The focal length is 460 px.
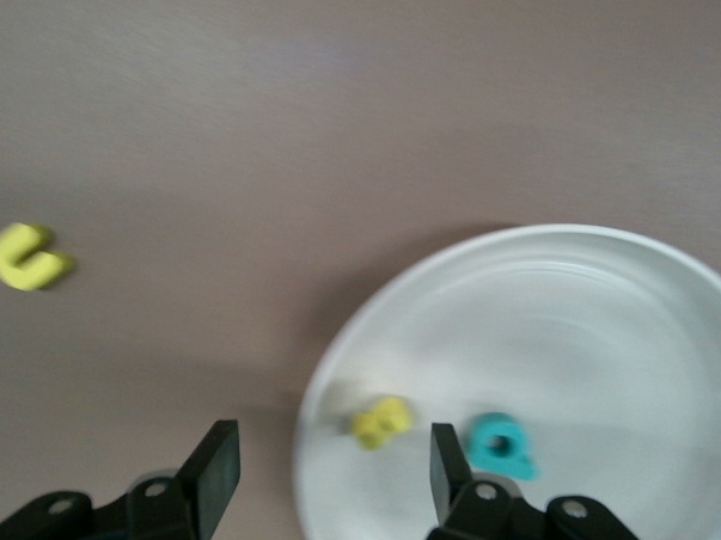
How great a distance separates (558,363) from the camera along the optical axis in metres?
0.197

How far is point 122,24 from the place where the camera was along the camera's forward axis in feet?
0.600

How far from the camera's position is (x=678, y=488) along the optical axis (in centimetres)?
20.2

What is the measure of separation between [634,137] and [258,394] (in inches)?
7.57

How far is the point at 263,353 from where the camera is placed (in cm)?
20.3

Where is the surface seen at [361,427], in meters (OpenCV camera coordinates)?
(0.001, 0.066, 0.192)

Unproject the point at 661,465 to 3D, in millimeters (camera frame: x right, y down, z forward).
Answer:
(135, 88, 202)

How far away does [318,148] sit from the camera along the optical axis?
0.619ft

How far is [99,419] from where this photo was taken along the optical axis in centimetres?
21.0

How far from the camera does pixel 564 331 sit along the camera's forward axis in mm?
194

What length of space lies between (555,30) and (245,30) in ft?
0.398

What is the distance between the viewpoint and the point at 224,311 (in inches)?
7.90

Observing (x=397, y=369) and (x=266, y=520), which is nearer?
(x=397, y=369)

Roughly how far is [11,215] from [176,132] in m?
0.080

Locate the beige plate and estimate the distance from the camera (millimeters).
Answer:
[605,299], 188 millimeters

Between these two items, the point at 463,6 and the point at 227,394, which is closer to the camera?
the point at 463,6

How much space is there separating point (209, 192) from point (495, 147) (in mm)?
119
